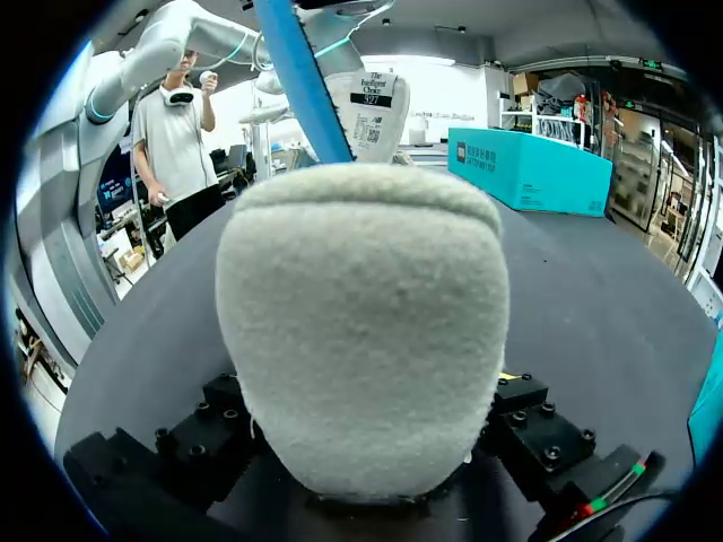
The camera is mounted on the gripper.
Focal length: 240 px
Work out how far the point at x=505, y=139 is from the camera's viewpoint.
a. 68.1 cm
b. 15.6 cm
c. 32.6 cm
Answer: c
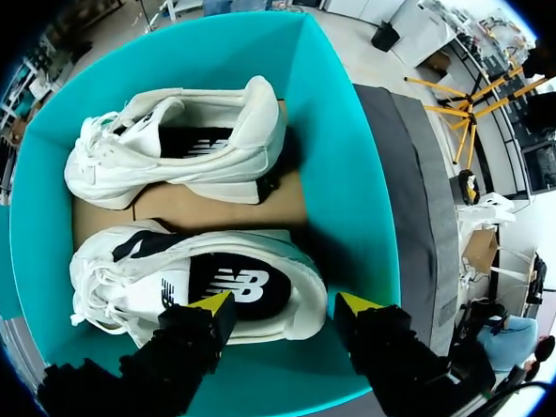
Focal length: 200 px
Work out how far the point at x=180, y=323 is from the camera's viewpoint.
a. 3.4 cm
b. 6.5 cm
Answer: b
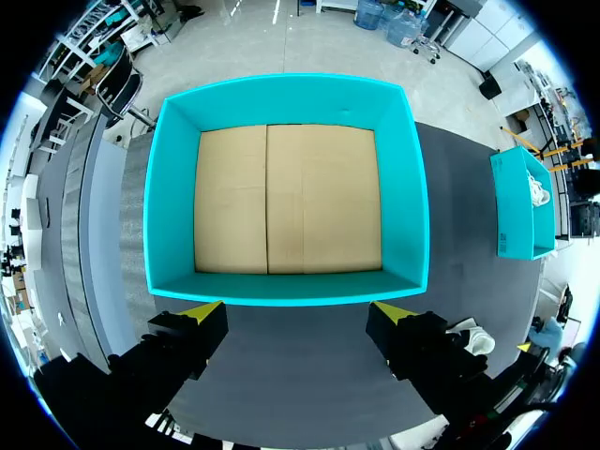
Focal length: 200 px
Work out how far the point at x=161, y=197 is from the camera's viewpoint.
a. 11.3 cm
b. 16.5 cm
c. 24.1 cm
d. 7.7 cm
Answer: c
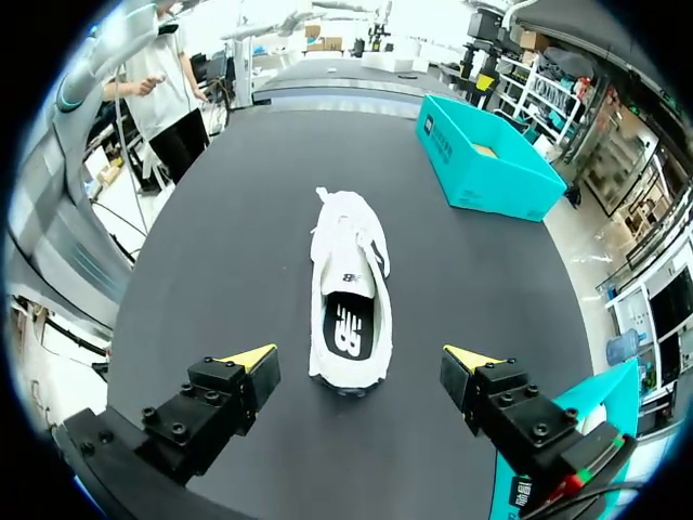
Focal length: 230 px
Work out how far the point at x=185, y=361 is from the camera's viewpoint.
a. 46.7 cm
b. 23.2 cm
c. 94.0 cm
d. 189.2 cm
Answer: b
